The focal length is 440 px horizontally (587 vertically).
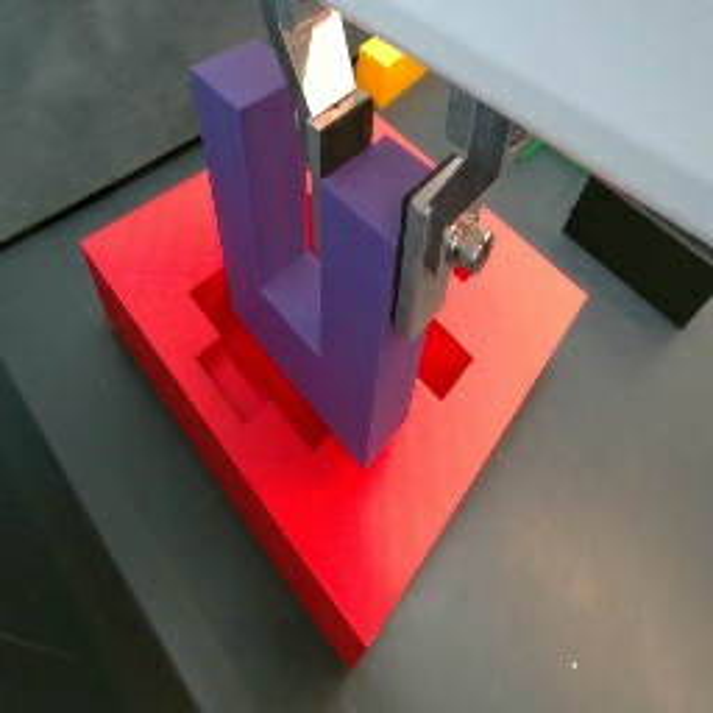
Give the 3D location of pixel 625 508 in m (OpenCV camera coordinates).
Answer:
(0.182, 0.073, 0.284)

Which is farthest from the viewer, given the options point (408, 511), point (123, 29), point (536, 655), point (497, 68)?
point (123, 29)

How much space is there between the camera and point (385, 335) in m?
0.14

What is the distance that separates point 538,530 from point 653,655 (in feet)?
0.24

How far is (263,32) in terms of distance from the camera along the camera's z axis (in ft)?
1.39

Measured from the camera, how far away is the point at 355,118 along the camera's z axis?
135mm

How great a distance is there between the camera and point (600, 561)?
0.870 feet

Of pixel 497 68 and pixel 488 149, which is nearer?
pixel 497 68

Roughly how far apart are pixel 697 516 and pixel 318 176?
313 millimetres

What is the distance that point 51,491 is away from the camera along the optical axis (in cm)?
21.8

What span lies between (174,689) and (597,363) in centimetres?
32.9

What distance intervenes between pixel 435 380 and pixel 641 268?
22.6 centimetres

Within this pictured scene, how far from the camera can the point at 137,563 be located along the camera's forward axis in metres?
0.23

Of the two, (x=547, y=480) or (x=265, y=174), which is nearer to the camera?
(x=265, y=174)

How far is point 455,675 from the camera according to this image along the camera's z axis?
225 mm

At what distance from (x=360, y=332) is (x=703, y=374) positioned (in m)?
0.35

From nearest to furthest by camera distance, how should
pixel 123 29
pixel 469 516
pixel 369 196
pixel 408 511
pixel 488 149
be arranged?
pixel 488 149
pixel 369 196
pixel 408 511
pixel 469 516
pixel 123 29

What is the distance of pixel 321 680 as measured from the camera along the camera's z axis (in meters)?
0.22

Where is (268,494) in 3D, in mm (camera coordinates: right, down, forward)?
(-37, 47, 201)

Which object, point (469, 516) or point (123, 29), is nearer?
point (469, 516)

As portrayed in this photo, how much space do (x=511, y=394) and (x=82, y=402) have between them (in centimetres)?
25.7

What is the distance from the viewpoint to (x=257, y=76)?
0.528 feet

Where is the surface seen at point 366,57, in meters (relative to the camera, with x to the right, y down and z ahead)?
(0.019, -0.234, 0.446)
